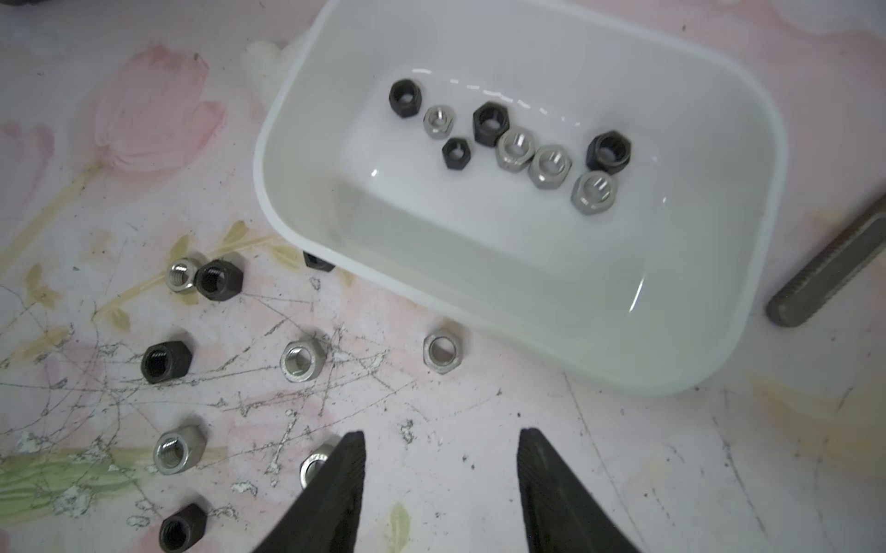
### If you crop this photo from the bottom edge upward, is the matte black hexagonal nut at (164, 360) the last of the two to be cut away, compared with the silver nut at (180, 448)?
yes

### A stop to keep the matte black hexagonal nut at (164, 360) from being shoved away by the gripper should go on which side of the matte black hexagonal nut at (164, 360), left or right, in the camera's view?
left

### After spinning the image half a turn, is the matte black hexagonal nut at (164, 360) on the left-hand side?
no

